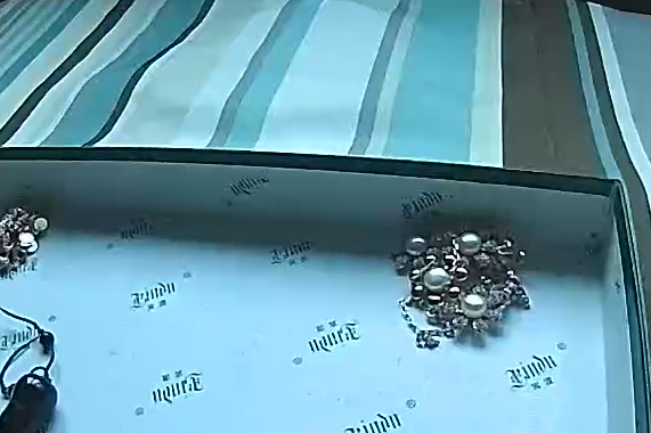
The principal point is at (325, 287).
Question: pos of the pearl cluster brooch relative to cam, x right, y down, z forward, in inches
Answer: [1.9, -0.1, 10.2]

